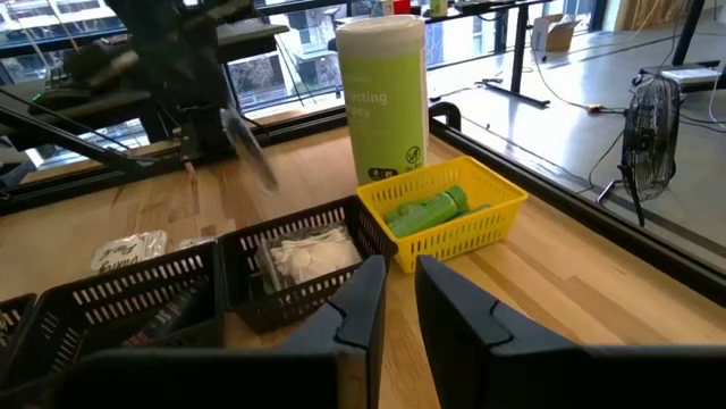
Could you estimate how far the spot at 547,118 is from the camera? A rough figure will do.
About 9 ft
depth check: the spot at 567,59 vs the spot at 151,160, which is farther
The spot at 567,59
Tell me if the spot at 554,24 is farther away than the spot at 617,324.
Yes
